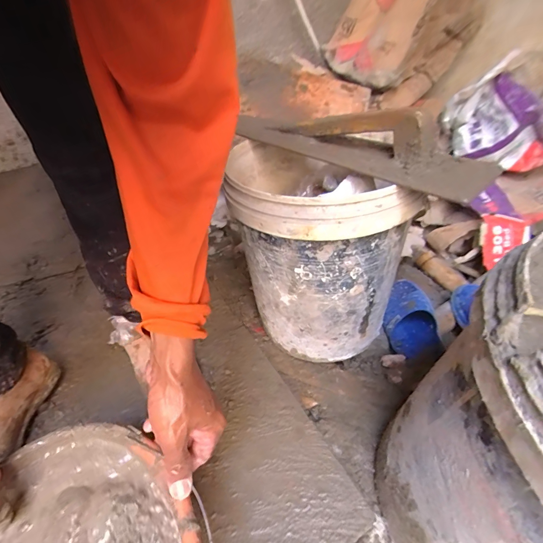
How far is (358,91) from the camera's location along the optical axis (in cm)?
103.6

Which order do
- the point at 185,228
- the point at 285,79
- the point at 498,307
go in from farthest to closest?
the point at 285,79
the point at 185,228
the point at 498,307

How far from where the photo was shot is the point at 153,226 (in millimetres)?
269

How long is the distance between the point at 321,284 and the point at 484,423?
0.910 ft

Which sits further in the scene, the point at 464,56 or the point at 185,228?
the point at 464,56

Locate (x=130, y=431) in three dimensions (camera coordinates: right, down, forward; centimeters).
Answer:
(-15.4, 17.5, 34.5)

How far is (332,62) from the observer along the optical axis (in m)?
1.145

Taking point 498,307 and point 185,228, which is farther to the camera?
point 185,228

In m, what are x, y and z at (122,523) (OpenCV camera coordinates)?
(-0.143, 0.241, 0.303)

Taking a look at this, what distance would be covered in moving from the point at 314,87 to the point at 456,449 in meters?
1.079

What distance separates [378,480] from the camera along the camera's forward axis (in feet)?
1.418

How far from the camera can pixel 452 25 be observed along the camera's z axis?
37.18 inches

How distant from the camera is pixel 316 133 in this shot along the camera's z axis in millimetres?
487

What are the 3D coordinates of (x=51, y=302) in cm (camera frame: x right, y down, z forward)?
(-51.5, 7.3, 73.8)

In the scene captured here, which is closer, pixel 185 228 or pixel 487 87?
pixel 185 228

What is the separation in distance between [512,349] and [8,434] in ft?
2.042

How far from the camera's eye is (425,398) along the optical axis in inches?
13.38

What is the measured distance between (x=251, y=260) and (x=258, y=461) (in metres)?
0.306

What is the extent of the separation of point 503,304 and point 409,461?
226mm

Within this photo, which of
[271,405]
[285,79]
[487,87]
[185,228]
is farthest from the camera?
[285,79]

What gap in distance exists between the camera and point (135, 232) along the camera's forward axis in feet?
0.897

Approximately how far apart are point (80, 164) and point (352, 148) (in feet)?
1.176

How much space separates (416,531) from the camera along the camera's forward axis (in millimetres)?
337
